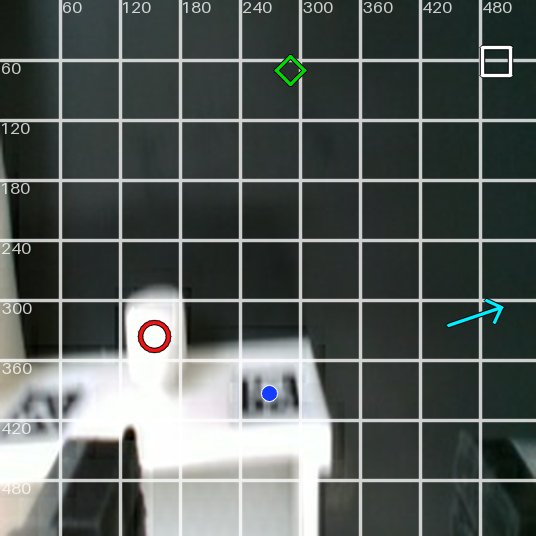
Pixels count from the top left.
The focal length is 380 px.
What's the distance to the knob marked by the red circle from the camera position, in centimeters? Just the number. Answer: 12.3
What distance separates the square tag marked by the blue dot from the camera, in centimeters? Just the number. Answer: 12.9
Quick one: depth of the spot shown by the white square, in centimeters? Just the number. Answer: 14.4
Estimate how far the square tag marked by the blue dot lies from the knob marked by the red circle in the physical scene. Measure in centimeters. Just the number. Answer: 3.9
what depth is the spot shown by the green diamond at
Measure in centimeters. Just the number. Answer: 14.0
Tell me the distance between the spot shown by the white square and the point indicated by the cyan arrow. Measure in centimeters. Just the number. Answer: 5.7
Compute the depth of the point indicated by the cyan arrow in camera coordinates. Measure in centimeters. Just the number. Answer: 15.9
